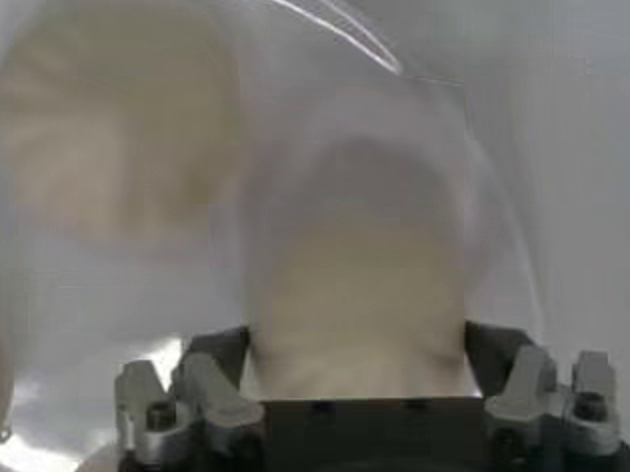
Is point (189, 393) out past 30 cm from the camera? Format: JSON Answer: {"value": false}
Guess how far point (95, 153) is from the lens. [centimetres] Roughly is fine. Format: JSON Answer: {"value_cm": 22}
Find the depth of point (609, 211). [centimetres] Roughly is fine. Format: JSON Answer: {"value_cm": 27}
